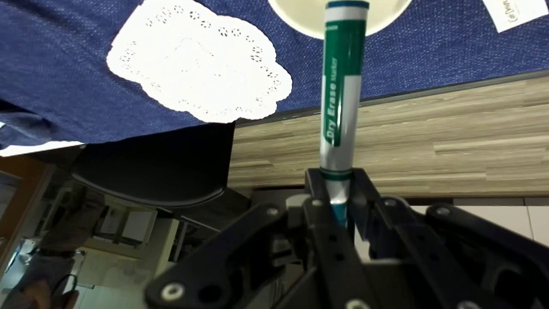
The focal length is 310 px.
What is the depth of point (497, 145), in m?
1.81
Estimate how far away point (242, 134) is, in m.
2.12
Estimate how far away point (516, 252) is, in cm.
9.7
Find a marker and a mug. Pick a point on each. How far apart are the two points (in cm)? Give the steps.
Marker: pixel (341, 94), depth ≈ 13.8 cm
Mug: pixel (296, 17), depth ≈ 23.8 cm
Offset across the image ≈ 7.9 cm
Depth offset = 23.8 − 13.8 = 10.0 cm
Total distance = √(offset across the image² + depth offset²) = √(7.9² + 10.0²) = 12.7 cm
